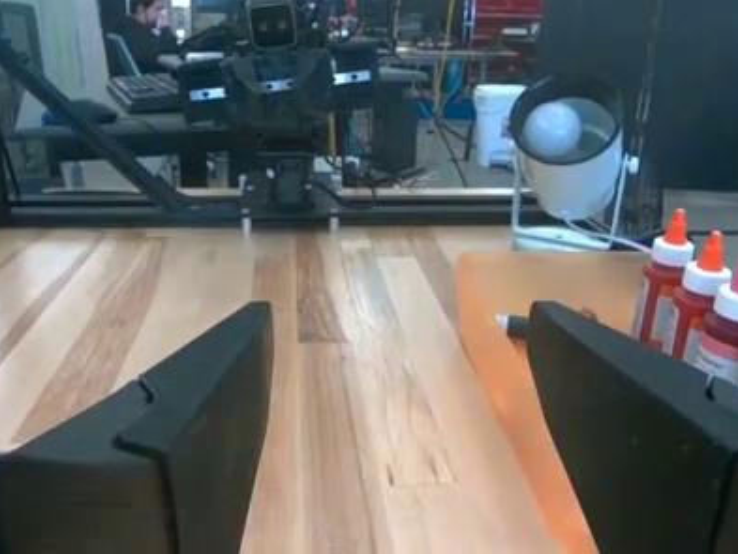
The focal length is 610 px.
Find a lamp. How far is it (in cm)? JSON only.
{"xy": [573, 166], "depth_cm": 62.6}
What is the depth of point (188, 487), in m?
0.065
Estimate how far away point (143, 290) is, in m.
0.577
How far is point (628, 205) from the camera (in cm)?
69.1
